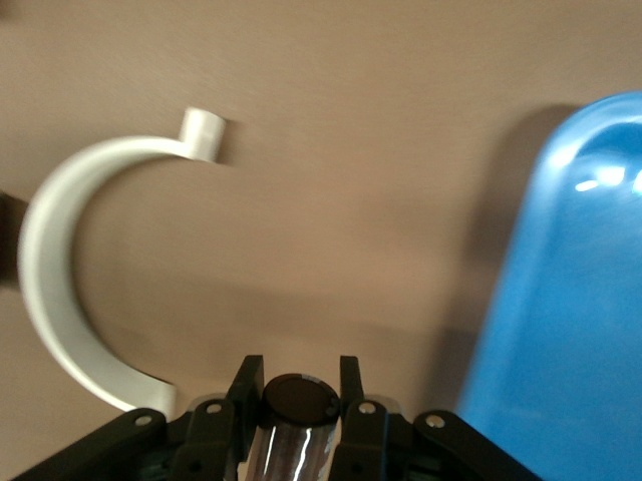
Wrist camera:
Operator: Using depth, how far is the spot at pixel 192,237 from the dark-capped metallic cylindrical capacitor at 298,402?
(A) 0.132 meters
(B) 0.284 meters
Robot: (A) 0.132 meters
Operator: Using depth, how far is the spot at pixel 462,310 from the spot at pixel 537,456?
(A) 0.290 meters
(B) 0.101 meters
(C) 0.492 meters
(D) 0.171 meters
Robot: (B) 0.101 meters
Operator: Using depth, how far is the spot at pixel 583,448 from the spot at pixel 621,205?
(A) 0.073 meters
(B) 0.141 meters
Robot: (B) 0.141 meters
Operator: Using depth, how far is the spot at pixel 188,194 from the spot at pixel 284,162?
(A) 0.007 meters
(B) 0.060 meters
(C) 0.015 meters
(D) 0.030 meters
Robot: (B) 0.060 meters
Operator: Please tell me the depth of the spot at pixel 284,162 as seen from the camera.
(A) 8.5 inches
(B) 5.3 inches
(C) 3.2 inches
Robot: (A) 8.5 inches
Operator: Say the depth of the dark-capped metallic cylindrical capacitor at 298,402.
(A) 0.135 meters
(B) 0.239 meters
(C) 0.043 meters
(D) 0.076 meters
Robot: (A) 0.135 meters
